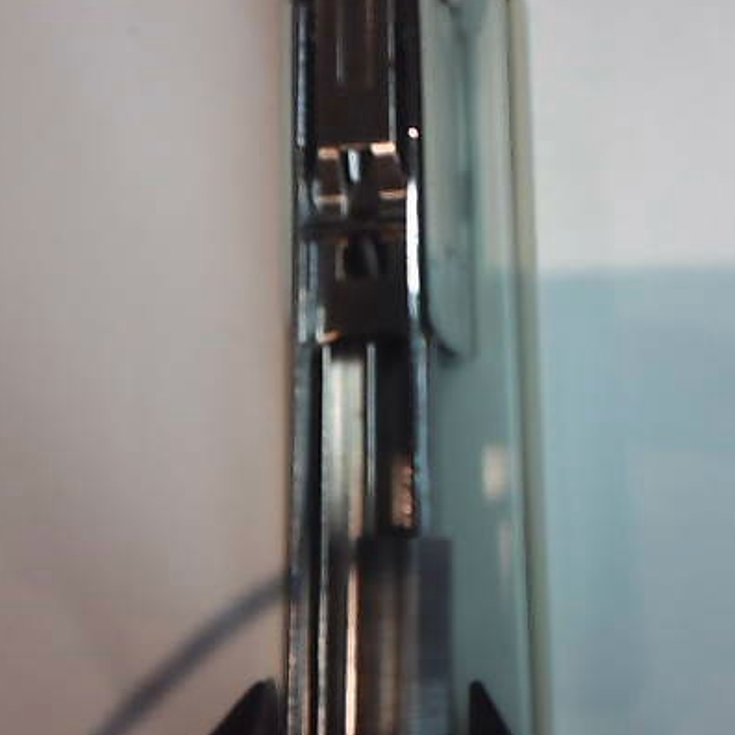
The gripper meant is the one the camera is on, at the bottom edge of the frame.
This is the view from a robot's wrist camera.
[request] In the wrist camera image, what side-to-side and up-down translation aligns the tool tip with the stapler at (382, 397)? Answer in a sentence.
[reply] The horizontal and vertical correction to target the stapler at (382, 397) is 0.1 centimetres to the right and 2.7 centimetres up.
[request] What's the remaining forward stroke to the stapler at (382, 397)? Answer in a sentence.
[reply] Ignoring sideways offset, the stapler at (382, 397) is ahead of the fingertips along the gripper's axis by 2.2 centimetres.
